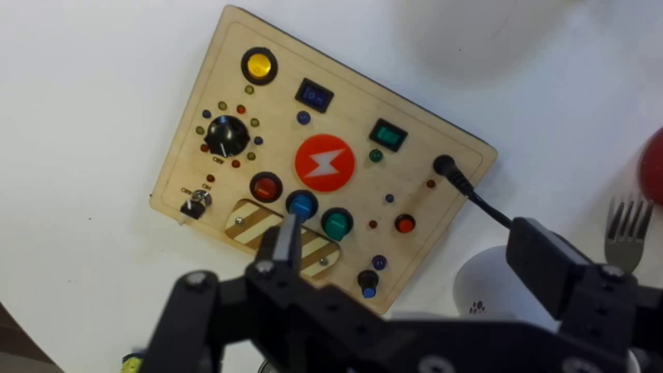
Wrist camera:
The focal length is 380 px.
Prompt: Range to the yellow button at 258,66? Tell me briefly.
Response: Estimated at 9.0 inches.

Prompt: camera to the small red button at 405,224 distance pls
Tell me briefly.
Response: Roughly 10.1 inches from the viewpoint.

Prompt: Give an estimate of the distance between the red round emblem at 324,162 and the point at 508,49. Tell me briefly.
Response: Somewhere around 5.5 inches.

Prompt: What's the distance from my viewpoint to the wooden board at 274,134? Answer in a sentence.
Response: I'd estimate 9.7 inches.

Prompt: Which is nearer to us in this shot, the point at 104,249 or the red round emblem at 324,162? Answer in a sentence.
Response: The red round emblem at 324,162 is closest.

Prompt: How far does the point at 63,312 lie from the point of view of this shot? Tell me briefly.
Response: Estimated at 13.5 inches.

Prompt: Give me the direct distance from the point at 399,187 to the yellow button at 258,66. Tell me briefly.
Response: Somewhere around 4.6 inches.

